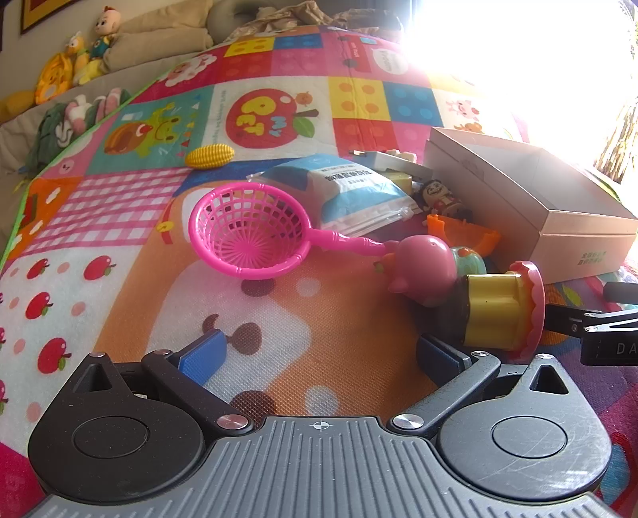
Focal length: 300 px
<question>How far is the spot at (304, 67) from the spot at (257, 187)? Answer in centimetres. Leave out the unit.</question>
<answer>38.8</answer>
<question>Distance of the orange toy at (462, 235) from the lens? Answer in centimetres. Leave out the unit.</question>
<answer>20.3</answer>
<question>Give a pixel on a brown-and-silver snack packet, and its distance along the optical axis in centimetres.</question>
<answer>Not visible.</answer>
<question>From the camera's point of view, how much farther is the spot at (298, 82) than the spot at (292, 349)? Answer in centimetres. Leave out the unit.</question>
<answer>28.8</answer>
<question>Point to the blue-white packet.</question>
<answer>(350, 191)</answer>
